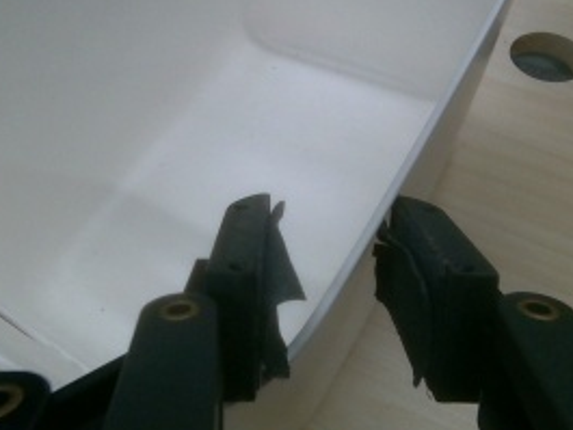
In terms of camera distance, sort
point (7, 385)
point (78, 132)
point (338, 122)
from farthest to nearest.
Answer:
point (338, 122), point (78, 132), point (7, 385)

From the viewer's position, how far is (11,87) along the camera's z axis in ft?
0.742

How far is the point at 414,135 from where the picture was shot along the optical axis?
0.942ft

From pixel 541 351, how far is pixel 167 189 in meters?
0.242

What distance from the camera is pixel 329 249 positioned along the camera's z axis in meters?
0.254

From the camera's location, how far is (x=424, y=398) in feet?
0.707

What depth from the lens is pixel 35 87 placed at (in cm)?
23.5

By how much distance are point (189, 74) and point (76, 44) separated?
7.9 centimetres

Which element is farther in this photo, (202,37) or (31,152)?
(202,37)

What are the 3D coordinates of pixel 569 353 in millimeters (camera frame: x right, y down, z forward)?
(37, 18, 61)

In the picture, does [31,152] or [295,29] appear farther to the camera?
[295,29]

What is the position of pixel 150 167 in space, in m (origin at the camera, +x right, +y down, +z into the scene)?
(-0.083, -0.029, 0.285)

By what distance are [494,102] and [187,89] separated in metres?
0.200

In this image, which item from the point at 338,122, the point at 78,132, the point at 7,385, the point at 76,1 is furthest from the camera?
the point at 338,122

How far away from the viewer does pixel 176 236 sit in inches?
10.35

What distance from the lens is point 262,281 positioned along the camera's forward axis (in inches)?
3.08

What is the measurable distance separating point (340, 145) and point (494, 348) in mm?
224

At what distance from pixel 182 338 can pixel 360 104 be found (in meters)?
0.261

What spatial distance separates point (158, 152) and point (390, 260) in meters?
0.225

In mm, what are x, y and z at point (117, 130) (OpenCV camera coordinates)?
(-100, -50, 278)

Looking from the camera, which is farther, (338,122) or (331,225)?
(338,122)

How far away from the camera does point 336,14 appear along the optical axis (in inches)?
11.41

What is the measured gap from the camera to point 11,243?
0.248 metres
